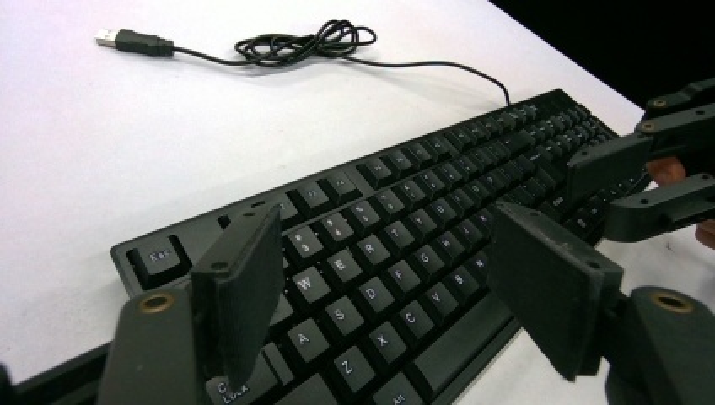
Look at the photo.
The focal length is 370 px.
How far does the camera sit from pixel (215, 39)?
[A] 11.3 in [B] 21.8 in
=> A
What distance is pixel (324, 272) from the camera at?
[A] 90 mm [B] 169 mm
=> B
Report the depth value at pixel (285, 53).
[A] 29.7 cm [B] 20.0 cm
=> A
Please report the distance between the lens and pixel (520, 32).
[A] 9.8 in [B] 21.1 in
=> B
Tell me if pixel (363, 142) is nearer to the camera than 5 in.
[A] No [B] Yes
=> A
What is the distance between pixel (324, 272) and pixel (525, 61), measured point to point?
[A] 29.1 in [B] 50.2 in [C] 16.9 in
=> C
